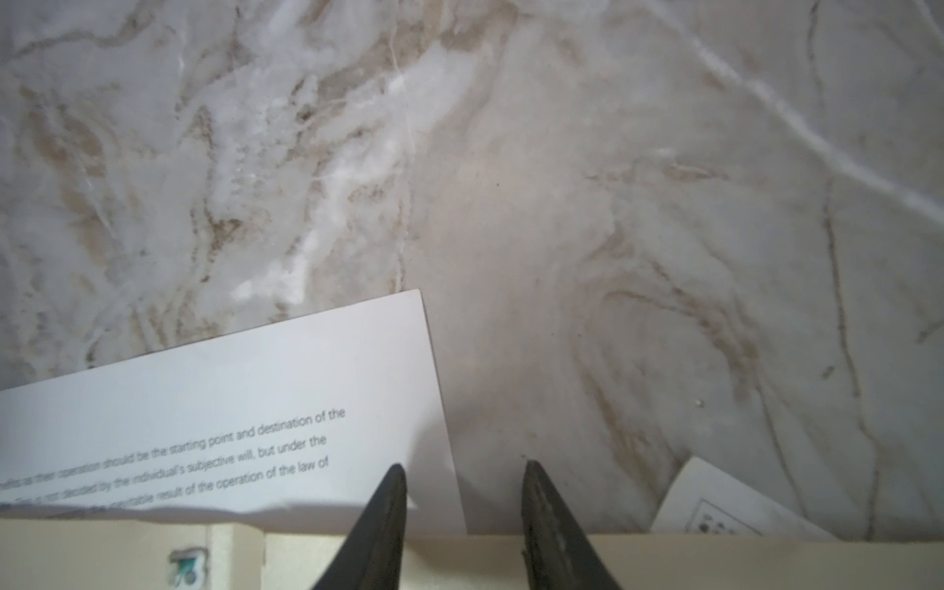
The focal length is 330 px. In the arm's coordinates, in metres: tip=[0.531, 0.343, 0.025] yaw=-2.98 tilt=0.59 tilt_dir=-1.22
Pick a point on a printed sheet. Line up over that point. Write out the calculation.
Printed sheet: pixel (230, 398)
Where the gripper would land: (464, 474)
Gap right in the image ≈ -0.076 m
Gap up in the image ≈ 0.019 m
Image right, in the arm's axes = (cos(yaw), sin(yaw)) = (cos(-2.98), sin(-2.98)) = (-0.987, -0.161)
Image up, in the arm's axes = (-sin(yaw), cos(yaw)) = (0.161, -0.987)
Move = gap right * image right + gap up * image up = -0.076 * (-0.987, -0.161) + 0.019 * (0.161, -0.987) = (0.078, -0.007) m
Target = tip + move = (0.531, 0.343) + (0.078, -0.007) = (0.609, 0.336) m
Length of the move = sqrt(0.078^2 + (-0.007)^2) = 0.078 m
Lined up before the move (within 0.02 m)? 0.078 >= 0.02, so no
